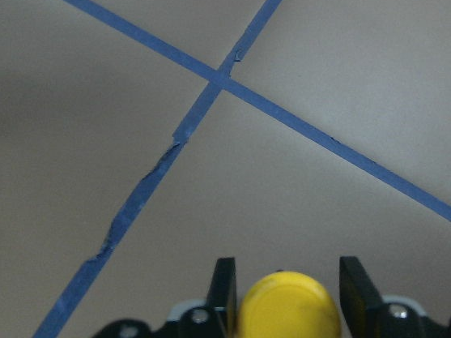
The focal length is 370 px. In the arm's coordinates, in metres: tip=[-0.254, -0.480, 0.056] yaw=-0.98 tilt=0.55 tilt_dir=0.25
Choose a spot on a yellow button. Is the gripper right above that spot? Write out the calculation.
Yellow button: at (287, 305)
Going straight down, the gripper lands at: (287, 281)
Error right in the image ≈ -0.007 m
Error up in the image ≈ -0.010 m
Image right, in the arm's axes = (cos(yaw), sin(yaw)) = (cos(-0.98), sin(-0.98)) = (0.557, -0.830)
Image up, in the arm's axes = (-sin(yaw), cos(yaw)) = (0.830, 0.557)
Move = error right × image right + error up × image up = -0.007 × (0.557, -0.830) + (-0.010) × (0.830, 0.557) = (-0.012, 0.000) m
Target = tip + move = (-0.254, -0.480) + (-0.012, 0.000) = (-0.266, -0.480) m
Length of the move = √((-0.012)² + 0.000²) = 0.012 m
Lined up (within 0.02 m)? 0.012 < 0.02, so yes
